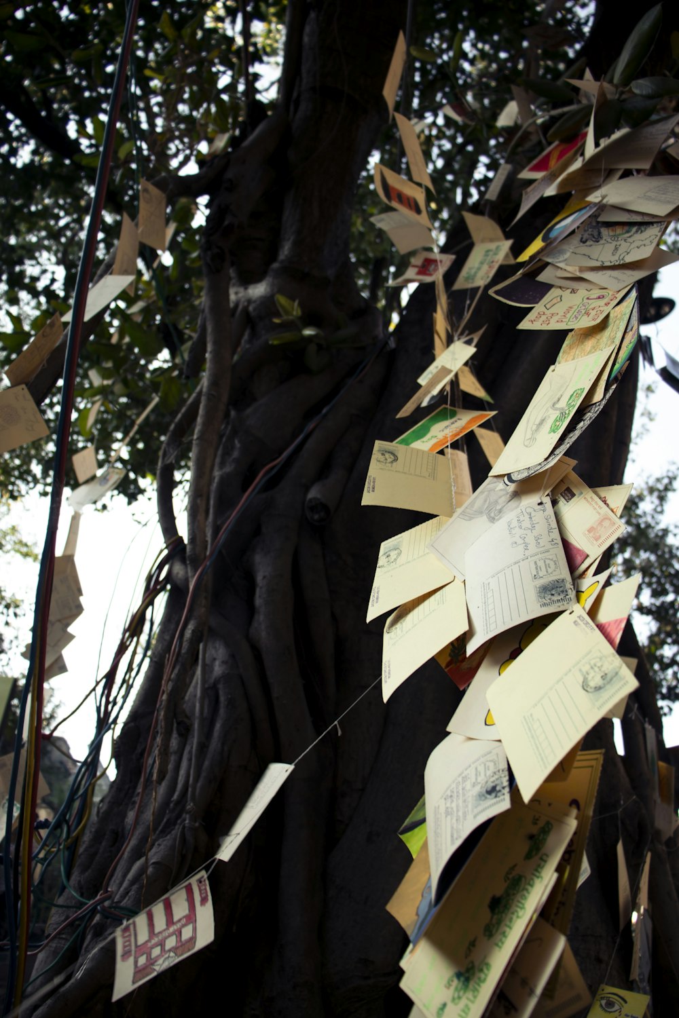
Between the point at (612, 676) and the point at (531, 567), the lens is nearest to the point at (612, 676).
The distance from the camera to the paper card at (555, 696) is 106.5 centimetres.
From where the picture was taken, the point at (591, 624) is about 110.1 centimetres away.
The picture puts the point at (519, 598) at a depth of 119.1 centimetres.
